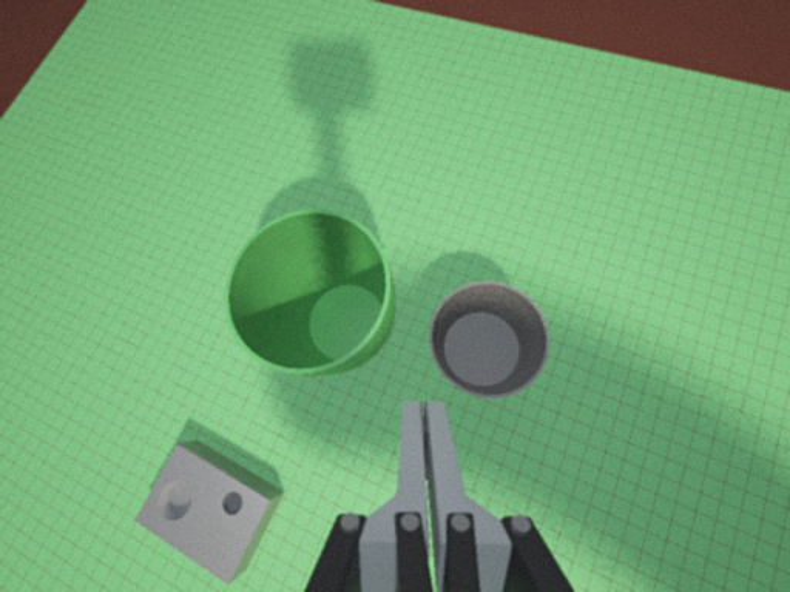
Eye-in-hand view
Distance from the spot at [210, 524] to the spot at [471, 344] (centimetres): 16
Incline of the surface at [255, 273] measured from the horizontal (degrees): 87
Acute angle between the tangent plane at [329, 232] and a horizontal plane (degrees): 87
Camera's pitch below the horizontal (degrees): 73
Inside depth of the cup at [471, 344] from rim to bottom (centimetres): 4
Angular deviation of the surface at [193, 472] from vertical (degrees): 90
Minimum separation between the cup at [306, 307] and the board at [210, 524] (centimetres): 7
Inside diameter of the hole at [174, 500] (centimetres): 2
